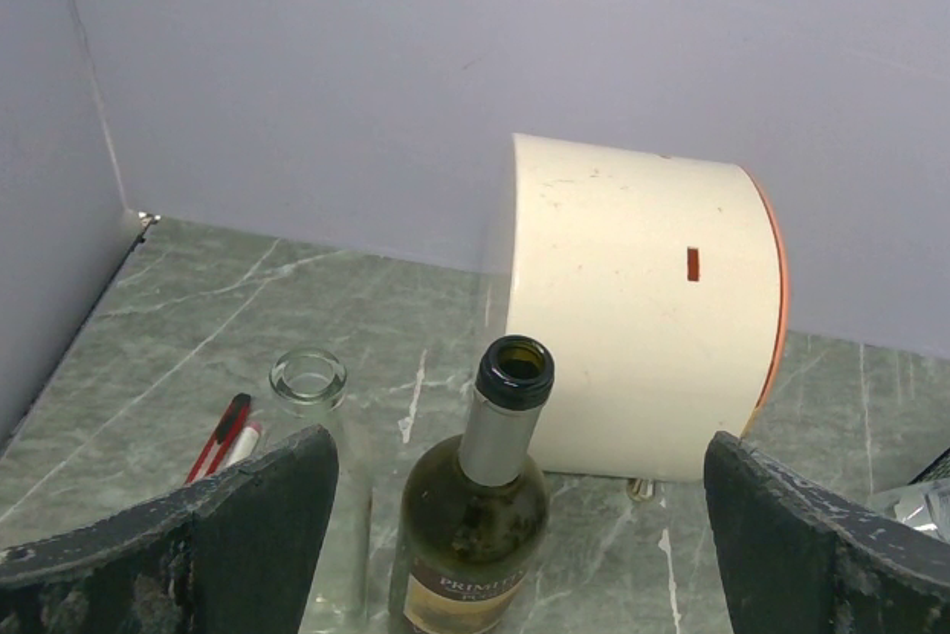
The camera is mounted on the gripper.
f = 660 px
Prompt: Please report the left/right offset of the red pen seen at (234, 417) from the gripper. (Unit: m) Round it.
Response: left 0.24 m

Prompt: What is the fingertip distance to the dark wine bottle seen at (472, 520)? (Unit: m) Round it.
Response: 0.16 m

Prompt: Tool tip moves 0.1 m along its heading. Still short of the red pen seen at (234, 417) afterwards? Reply YES or NO.
Response: YES

